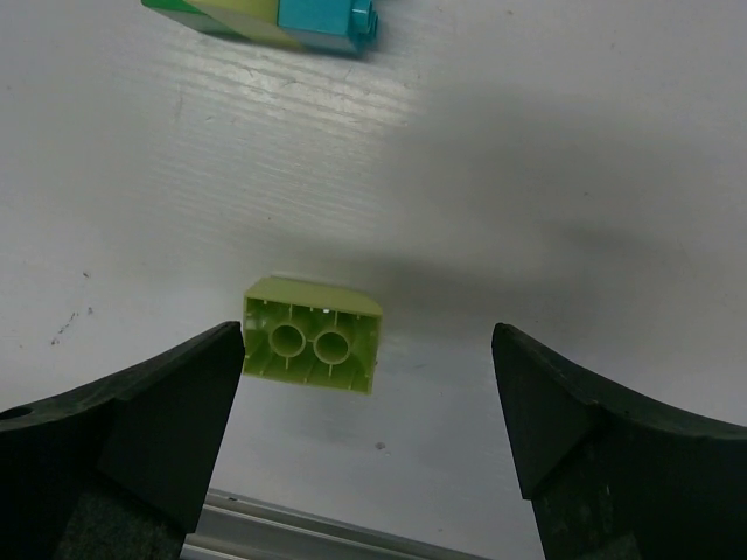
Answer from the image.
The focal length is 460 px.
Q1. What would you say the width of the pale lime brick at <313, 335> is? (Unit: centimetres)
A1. 4.7 cm

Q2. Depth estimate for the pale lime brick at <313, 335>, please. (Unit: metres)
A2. 0.158 m

